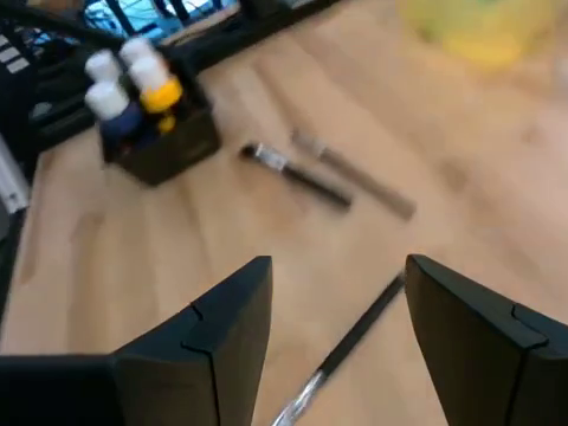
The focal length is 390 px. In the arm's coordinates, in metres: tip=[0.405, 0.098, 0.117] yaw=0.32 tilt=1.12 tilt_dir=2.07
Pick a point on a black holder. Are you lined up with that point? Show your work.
Black holder: at (159, 149)
Going straight down, the gripper lands at: (417, 400)
Error right in the image ≈ -0.185 m
Error up in the image ≈ 0.215 m
Image right, in the arm's axes = (cos(yaw), sin(yaw)) = (cos(0.32), sin(0.32)) = (0.949, 0.315)
Image up, in the arm's axes = (-sin(yaw), cos(yaw)) = (-0.315, 0.949)
Move = error right · image right + error up · image up = -0.185 · (0.949, 0.315) + 0.215 · (-0.315, 0.949) = (-0.243, 0.146) m
Target = tip + move = (0.405, 0.098) + (-0.243, 0.146) = (0.162, 0.244) m
Length of the move = √((-0.243)² + 0.146²) = 0.283 m
Lined up (within 0.02 m)? 0.283 ≥ 0.02, so no
